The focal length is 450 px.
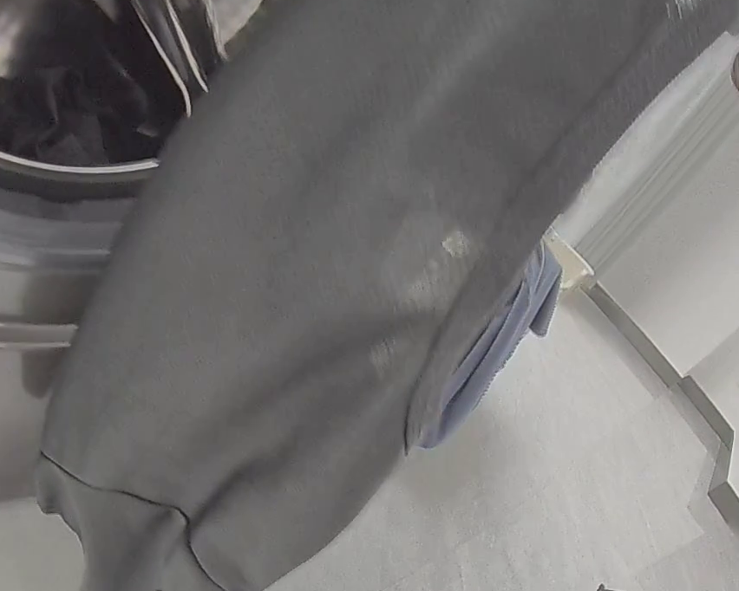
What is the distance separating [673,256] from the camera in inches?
82.03

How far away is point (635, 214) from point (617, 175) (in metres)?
0.425

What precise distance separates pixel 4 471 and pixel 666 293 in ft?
8.541

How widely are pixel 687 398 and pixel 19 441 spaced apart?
2825 mm

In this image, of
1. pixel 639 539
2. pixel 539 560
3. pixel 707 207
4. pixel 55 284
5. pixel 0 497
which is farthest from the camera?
pixel 707 207

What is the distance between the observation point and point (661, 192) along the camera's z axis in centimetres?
195.5

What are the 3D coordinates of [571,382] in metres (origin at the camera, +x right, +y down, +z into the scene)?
(0.628, 0.257, 1.307)

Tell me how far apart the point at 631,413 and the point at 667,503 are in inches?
15.86

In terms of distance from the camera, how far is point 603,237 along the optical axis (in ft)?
6.318

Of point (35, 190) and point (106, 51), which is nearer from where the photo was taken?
point (35, 190)

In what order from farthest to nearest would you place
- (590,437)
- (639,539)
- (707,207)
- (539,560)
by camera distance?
(707,207), (590,437), (639,539), (539,560)

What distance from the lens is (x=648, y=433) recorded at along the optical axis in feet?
4.572

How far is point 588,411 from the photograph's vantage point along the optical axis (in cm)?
122.4

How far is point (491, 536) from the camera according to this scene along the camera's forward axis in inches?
25.27

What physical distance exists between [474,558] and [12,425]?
2.013 ft

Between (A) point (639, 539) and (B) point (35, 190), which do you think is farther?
(A) point (639, 539)

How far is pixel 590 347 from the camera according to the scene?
1717 mm

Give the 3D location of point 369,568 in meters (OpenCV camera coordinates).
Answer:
(-0.001, 0.340, 0.496)

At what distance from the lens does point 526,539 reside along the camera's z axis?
0.677 meters

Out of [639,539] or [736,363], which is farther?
[736,363]

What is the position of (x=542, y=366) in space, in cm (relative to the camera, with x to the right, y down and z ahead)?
(51.4, 20.2, 127.0)

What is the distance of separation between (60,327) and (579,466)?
106.6 centimetres

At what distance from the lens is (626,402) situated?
150.1 cm
